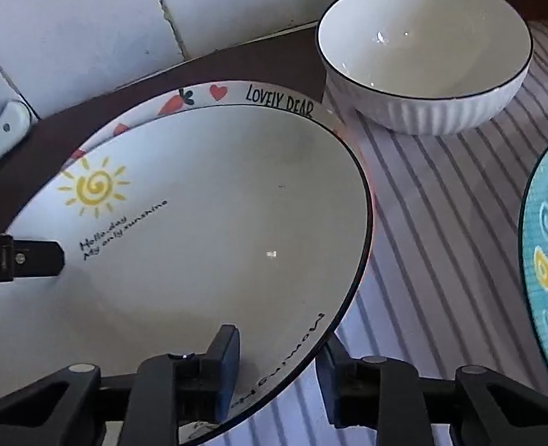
Give an estimate of the distance between point (249, 73) and point (138, 122). (Unit: inches) Reply in plain English.
4.5 in
depth of point (458, 116) relative to point (520, 370), how much more
(Unit: inches) Reply in plain English.
Point (458, 116) is farther by 1.5 in.
What's the depth of point (249, 73) in this frame, in inches? Reply in plain English.
It's 12.4 in away.
What is the distance between the camera and point (144, 130), in inches? Reply in plain English.
Looks like 9.1 in.
Tell me the distance between the camera and point (407, 69). (Unit: inches) Reply in plain English.
10.6 in from the camera.
Estimate the camera's range to point (461, 332). (Unit: inches) Reply in plain English.
Roughly 7.2 in from the viewpoint.
does point (138, 122) sit further than 4 in away from the lens
yes
